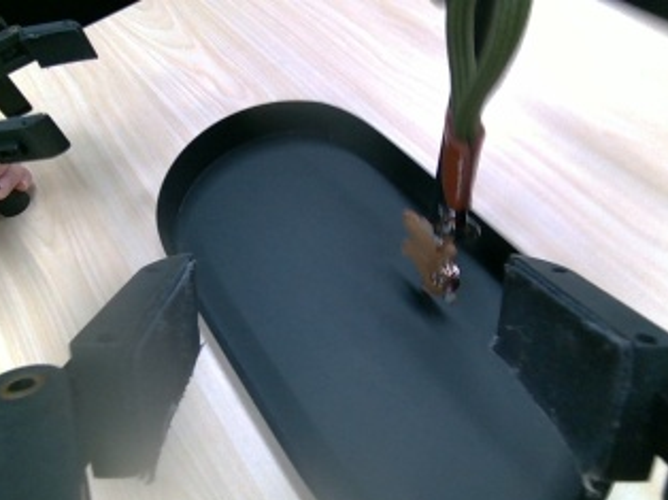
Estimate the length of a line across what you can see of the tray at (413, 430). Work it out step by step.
Physical size ~ 15.8 cm
Opposite edges: (257, 403), (508, 252)
Apparent size = sqrt((508 - 257)**2 + (403 - 252)**2) = 293 px
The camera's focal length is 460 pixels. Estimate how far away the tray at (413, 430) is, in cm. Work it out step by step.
Depth = focal length * physical size / apparent size = 460 * 15.8 / 293 = 24.8 cm
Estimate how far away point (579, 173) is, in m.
0.30
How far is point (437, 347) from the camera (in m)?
0.25
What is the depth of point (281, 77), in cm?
38.4
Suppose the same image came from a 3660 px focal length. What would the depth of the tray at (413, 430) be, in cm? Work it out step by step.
Depth = focal length * physical size / apparent size = 3660 * 15.8 / 293 = 197.4 cm
